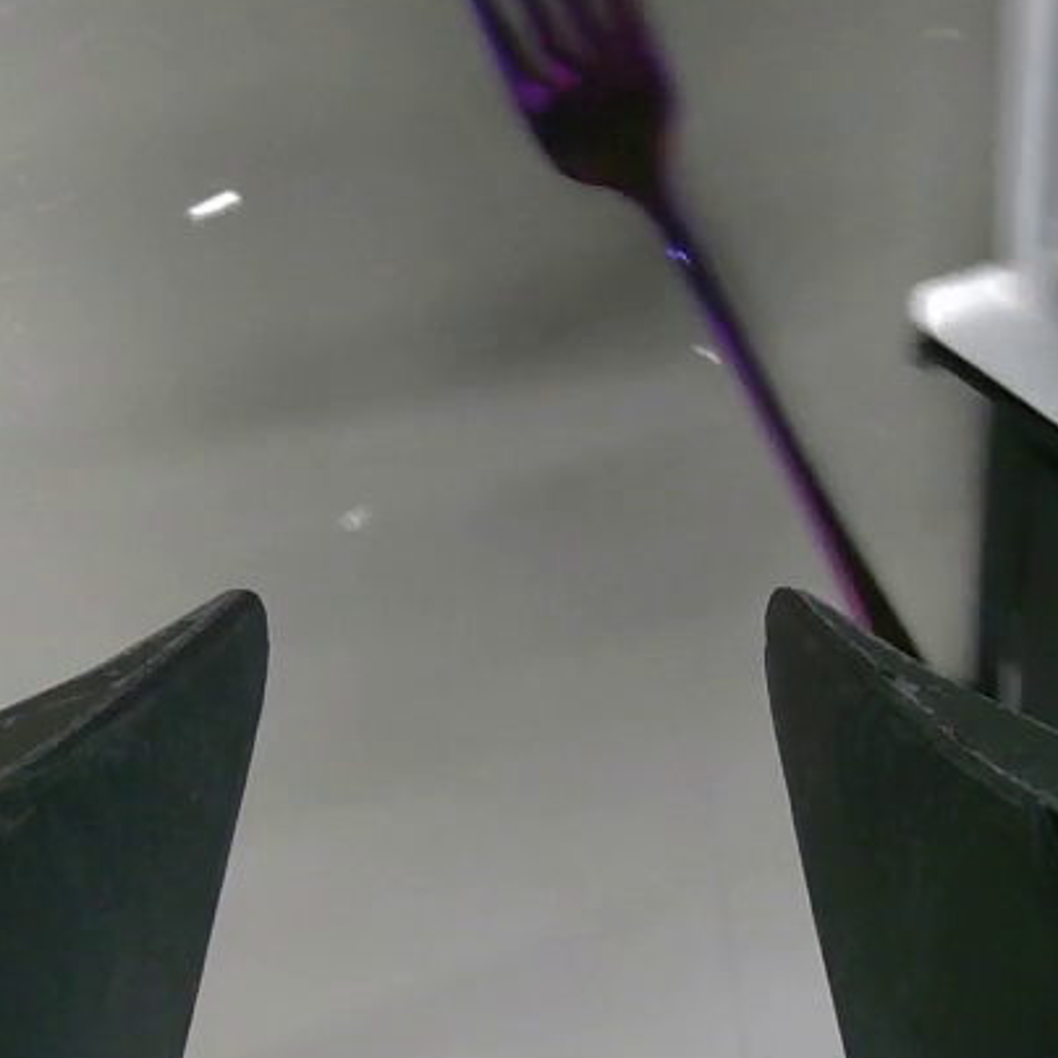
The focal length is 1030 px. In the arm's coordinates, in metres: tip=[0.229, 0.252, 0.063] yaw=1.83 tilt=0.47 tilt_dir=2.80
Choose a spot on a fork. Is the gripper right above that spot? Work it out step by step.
Fork: pixel (577, 51)
Where the gripper would land: (444, 465)
Offset right in the image ≈ 0.022 m
Offset up in the image ≈ 0.072 m
Image right, in the arm's axes = (cos(yaw), sin(yaw)) = (cos(1.83), sin(1.83)) = (-0.256, 0.967)
Image up, in the arm's axes = (-sin(yaw), cos(yaw)) = (-0.967, -0.256)
Move = offset right × image right + offset up × image up = 0.022 × (-0.256, 0.967) + 0.072 × (-0.967, -0.256) = (-0.075, 0.003) m
Target = tip + move = (0.229, 0.252) + (-0.075, 0.003) = (0.154, 0.255) m
Distance to move = √((-0.075)² + 0.003²) = 0.075 m
Lined up (within 0.02 m)? 0.075 ≥ 0.02, so no
